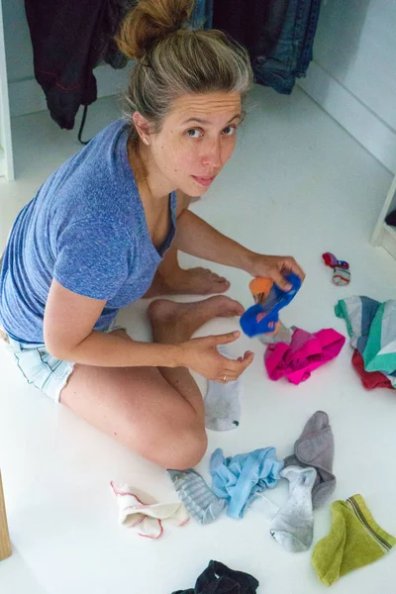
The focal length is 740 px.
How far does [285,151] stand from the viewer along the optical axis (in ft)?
7.84

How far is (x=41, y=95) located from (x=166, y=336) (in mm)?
1026

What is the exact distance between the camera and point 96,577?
1343mm

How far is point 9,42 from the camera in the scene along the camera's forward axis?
217 cm

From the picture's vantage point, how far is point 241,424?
5.34ft

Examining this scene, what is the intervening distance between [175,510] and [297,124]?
1501 mm

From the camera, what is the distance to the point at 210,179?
1291 mm

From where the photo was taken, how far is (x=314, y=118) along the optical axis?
2.54 meters

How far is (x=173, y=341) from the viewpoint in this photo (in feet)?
5.62

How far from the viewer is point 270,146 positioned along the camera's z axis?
240cm

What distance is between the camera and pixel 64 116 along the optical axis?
2.04 meters

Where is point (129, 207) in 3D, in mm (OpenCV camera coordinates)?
(-118, -154, 1276)

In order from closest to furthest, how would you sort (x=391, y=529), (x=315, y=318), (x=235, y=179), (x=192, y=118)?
(x=192, y=118)
(x=391, y=529)
(x=315, y=318)
(x=235, y=179)

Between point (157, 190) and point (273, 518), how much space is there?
0.68 m

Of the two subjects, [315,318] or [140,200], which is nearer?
[140,200]

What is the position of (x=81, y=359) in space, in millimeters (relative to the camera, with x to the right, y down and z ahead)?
(-213, 115, 1359)

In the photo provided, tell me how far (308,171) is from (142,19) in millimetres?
1211

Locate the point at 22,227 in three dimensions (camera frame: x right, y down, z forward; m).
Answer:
(-0.34, -0.14, 1.45)

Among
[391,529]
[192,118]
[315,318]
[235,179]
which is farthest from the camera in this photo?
[235,179]

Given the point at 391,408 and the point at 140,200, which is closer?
the point at 140,200

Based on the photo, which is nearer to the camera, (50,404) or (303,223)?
(50,404)

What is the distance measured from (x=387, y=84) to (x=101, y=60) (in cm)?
89

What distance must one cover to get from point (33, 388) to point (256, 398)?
0.50 meters
